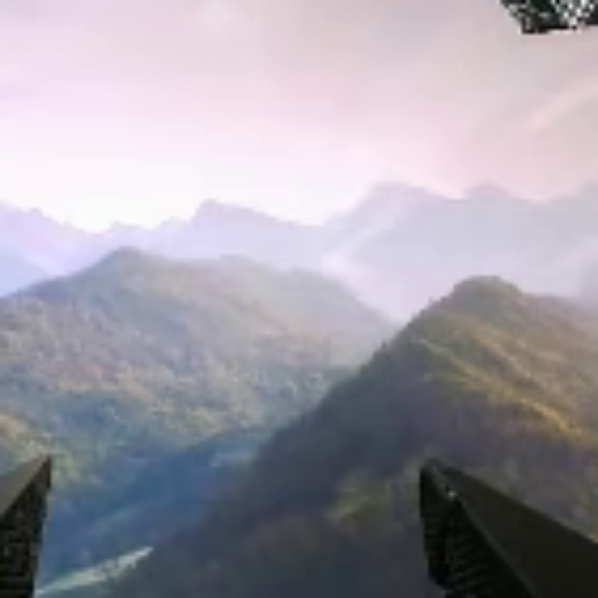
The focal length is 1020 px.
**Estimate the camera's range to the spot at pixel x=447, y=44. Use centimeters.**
It's about 89.6 cm away.

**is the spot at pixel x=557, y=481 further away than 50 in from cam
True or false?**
False.

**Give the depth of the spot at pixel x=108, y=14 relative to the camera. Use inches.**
Maybe 28.6 in.

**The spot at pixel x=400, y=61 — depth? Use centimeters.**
It's about 86.9 cm away.

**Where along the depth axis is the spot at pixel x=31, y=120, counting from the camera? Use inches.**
Around 26.4 in.

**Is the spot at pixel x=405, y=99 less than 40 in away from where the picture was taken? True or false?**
True.

